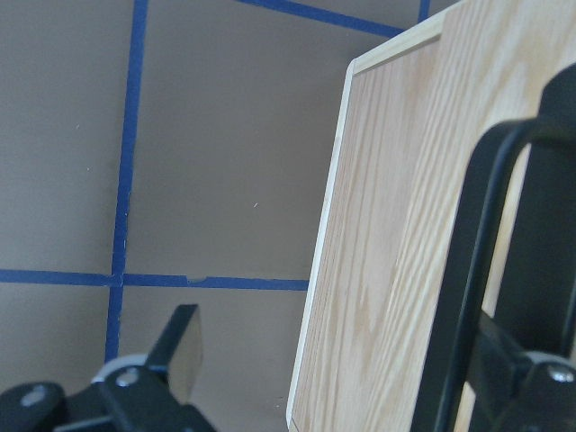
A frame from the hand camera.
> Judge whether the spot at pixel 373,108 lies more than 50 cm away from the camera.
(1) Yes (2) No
(2)
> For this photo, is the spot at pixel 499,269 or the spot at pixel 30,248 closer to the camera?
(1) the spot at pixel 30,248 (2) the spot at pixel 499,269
(2)
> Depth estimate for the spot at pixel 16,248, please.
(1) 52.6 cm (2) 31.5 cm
(2)
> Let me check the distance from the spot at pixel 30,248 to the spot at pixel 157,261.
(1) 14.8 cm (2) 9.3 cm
(2)
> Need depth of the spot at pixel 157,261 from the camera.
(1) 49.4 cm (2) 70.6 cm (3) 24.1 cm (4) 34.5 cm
(4)
